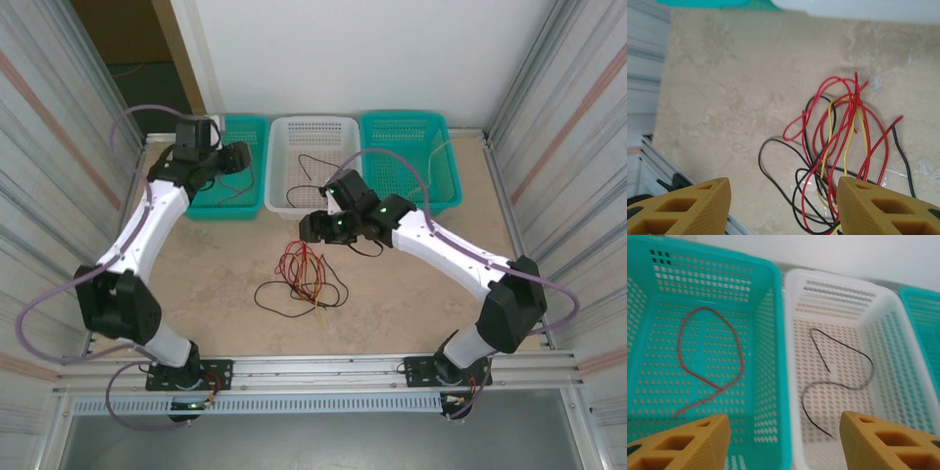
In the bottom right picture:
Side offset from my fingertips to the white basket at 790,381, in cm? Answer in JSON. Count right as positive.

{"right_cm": 1.1}

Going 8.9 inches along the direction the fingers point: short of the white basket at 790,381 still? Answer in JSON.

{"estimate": false}

